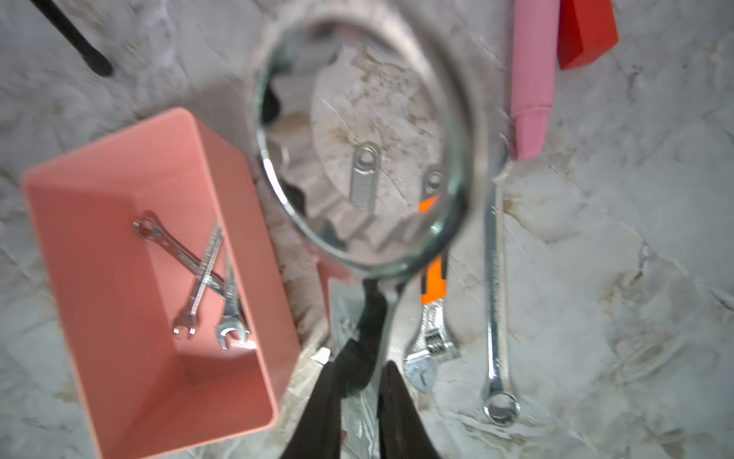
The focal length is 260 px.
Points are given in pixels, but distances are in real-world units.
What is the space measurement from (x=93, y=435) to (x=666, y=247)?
512 millimetres

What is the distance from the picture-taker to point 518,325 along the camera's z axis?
9.95 inches

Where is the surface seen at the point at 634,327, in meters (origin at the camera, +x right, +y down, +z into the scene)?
(0.259, 0.088, 0.243)

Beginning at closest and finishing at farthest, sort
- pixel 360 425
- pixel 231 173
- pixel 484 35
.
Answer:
pixel 360 425 → pixel 231 173 → pixel 484 35

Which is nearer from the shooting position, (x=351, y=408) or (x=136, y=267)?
(x=351, y=408)

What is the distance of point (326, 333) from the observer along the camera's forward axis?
0.889 feet

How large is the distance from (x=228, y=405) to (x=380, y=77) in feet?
1.057

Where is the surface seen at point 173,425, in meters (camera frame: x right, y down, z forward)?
(-0.165, 0.160, 0.225)

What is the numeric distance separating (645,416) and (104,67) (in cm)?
63.7

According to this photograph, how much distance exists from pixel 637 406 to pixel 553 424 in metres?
0.078

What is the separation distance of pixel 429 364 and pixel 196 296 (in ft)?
0.833

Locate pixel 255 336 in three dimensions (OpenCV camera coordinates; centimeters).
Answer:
(-7.8, 7.3, 18.7)

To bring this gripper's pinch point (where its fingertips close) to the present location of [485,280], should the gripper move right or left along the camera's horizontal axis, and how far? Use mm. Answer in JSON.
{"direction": "right", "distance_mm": 122}

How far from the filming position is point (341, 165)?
0.869 feet

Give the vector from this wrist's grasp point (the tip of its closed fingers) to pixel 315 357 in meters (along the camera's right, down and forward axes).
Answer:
(-0.048, 0.073, 0.171)

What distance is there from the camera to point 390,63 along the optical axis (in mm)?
257

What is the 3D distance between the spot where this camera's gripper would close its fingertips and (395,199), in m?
0.186

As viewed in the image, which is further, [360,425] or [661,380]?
[661,380]

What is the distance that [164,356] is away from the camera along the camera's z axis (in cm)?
26.9

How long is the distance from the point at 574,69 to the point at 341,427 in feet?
1.074

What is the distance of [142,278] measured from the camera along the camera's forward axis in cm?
26.8

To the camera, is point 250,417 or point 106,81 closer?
point 250,417

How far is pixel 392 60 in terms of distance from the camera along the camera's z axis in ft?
0.843

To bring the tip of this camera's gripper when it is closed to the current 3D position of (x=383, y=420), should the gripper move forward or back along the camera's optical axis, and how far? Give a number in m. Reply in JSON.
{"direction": "back", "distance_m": 0.032}

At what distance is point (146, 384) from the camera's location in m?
0.246

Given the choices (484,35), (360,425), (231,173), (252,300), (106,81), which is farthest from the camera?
(106,81)

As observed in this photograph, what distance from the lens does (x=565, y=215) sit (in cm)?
24.6
